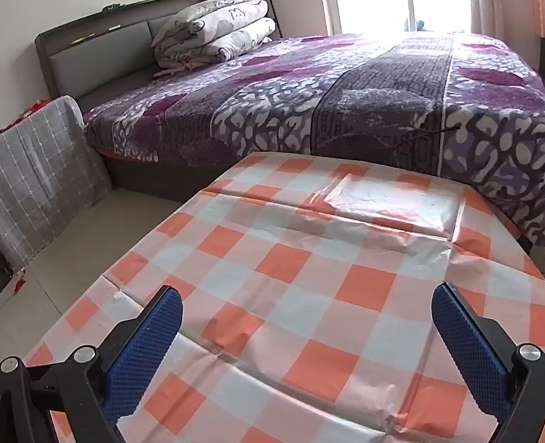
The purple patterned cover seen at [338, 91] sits 0.63 m from the camera.
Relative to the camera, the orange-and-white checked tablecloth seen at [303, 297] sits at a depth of 0.35 m.
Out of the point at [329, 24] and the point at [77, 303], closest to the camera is the point at [77, 303].
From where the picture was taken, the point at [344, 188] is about 0.49 m away.
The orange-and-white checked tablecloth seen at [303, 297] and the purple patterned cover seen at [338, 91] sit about 0.48 m from each other.
